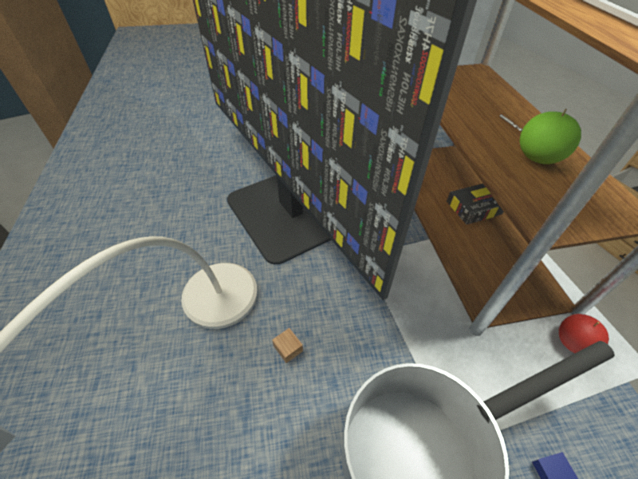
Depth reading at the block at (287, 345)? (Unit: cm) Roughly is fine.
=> Roughly 52 cm.
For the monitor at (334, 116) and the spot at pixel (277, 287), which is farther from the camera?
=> The spot at pixel (277, 287) is deeper.
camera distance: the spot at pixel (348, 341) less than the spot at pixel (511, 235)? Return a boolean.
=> True
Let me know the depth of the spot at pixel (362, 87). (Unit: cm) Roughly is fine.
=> The camera is 34 cm from the spot at pixel (362, 87).
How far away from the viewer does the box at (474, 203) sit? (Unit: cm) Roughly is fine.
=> Somewhere near 70 cm.
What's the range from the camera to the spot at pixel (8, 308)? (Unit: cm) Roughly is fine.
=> Estimated at 58 cm.
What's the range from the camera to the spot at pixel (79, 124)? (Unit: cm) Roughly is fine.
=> Somewhere near 93 cm.
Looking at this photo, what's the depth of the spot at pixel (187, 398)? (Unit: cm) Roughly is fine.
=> Depth: 50 cm.
